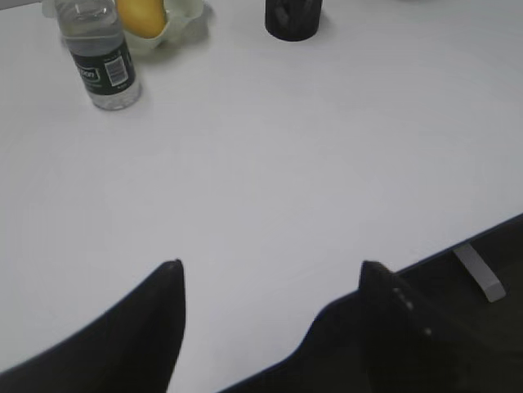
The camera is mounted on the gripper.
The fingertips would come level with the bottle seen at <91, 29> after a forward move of 30.6 cm.
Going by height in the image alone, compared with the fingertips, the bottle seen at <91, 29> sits higher.
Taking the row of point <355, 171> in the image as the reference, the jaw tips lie below it.
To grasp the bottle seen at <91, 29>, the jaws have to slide left.
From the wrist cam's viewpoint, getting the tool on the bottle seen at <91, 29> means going up.
